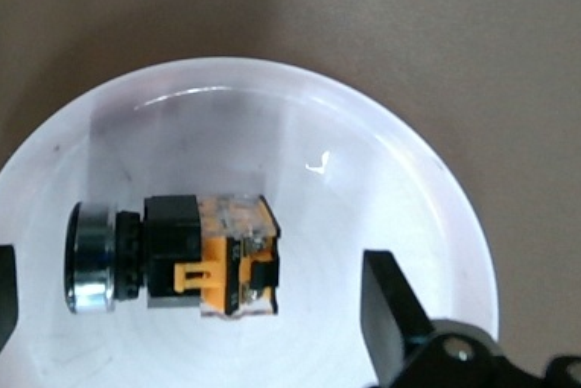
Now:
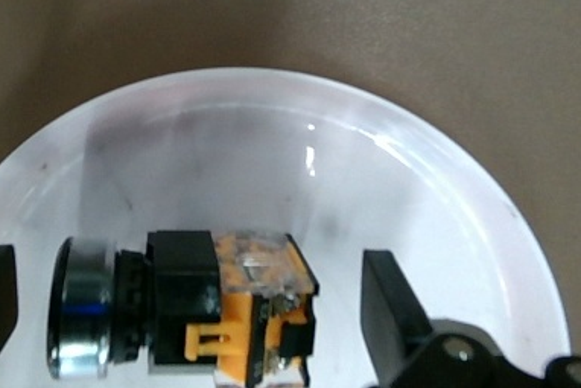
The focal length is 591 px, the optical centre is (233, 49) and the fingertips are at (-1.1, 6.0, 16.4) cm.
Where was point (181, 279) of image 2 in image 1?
[170, 230]
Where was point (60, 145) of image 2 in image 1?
[68, 129]
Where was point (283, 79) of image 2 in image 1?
[253, 67]
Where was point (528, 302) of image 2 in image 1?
[461, 244]
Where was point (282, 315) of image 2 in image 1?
[252, 255]
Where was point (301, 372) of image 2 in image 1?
[271, 301]
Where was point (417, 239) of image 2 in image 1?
[371, 196]
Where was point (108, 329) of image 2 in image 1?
[112, 271]
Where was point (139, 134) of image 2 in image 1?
[133, 117]
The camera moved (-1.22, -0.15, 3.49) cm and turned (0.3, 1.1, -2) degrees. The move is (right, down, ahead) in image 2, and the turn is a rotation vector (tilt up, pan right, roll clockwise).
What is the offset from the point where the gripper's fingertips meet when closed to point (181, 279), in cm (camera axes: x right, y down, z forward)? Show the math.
Match in image 1: (170, 230)
Lens distortion: small
Corrected for the turn = (170, 230) rotated by (-0.3, -1.1, 2) degrees = (152, 231)
Parallax in y = 231 - 279 = -48 px
Pixels from centre = 231 - 49 = 182 px
Depth = (focal length * move down - pixels from centre * move ahead) / parallax = (591 * (-0.15) - 182 * 3.49) / (-48) = (-88.65 - 635.18) / (-48) = -723.83 / (-48) = 15.1 cm
Right of the camera = (x - centre x) * depth / focal length = (181 - 233) * 15.1 / 591 = -1.3 cm
Down from the camera = (y - centre y) * depth / focal length = (279 - 49) * 15.1 / 591 = 5.9 cm
From the fingertips = (right, down, depth) - fingertips = (-1.3, 5.9, 15.1) - (-1.1, 6.0, 16.4) = (-0.2, -0.1, -1.3) cm
Between the fingers? yes
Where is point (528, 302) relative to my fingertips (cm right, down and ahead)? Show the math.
Match in image 1: (461, 244)
Lens distortion: small
Corrected for the turn = (461, 244) rotated by (-0.3, -1.1, 2) degrees = (442, 254)
Parallax in x = 442 - 528 = -86 px
Pixels from centre = 442 - 233 = 209 px
Depth = (focal length * move right - pixels from centre * move ahead) / parallax = (591 * (-1.22) - 209 * 3.49) / (-86) = (-721.02 - 729.41) / (-86) = -1450.43 / (-86) = 16.9 cm
Right of the camera = (x - centre x) * depth / focal length = (528 - 233) * 16.9 / 591 = 8.4 cm
Down from the camera = (y - centre y) * depth / focal length = (302 - 49) * 16.9 / 591 = 7.2 cm
From the fingertips = (right, down, depth) - fingertips = (8.4, 7.2, 16.9) - (-1.1, 6.0, 16.4) = (9.5, 1.2, 0.5) cm
Between the fingers? no
